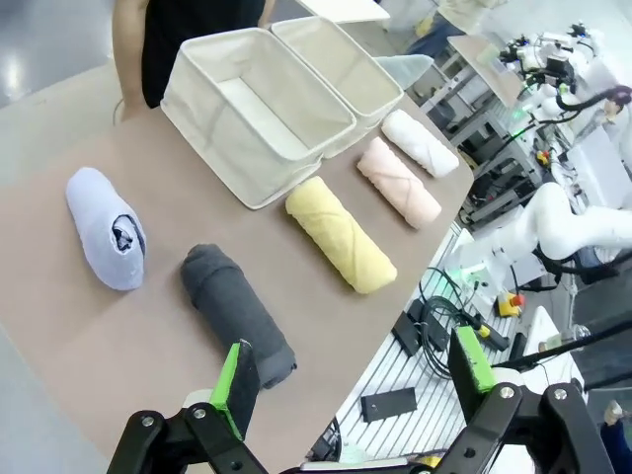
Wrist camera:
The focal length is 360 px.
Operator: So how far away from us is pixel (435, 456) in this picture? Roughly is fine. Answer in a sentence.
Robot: Measured from the camera, pixel (435, 456) is 67 cm away.
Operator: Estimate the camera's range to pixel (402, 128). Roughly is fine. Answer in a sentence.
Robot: The camera sees pixel (402, 128) at a depth of 85 cm.
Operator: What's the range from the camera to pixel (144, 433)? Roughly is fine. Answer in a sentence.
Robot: Along the camera's viewing axis, pixel (144, 433) is 9 cm out.
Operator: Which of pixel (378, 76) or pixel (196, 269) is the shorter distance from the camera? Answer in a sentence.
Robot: Looking at pixel (378, 76) and pixel (196, 269), the camera sits closer to pixel (196, 269).
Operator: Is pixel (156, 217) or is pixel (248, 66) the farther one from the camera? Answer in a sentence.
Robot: Depth comparison of pixel (156, 217) and pixel (248, 66): the farther is pixel (248, 66).
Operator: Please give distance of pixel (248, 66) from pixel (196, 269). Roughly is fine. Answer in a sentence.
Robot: The Euclidean distance from pixel (248, 66) to pixel (196, 269) measures 47 cm.
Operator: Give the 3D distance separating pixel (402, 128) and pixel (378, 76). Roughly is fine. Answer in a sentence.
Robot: The straight-line distance between pixel (402, 128) and pixel (378, 76) is 15 cm.
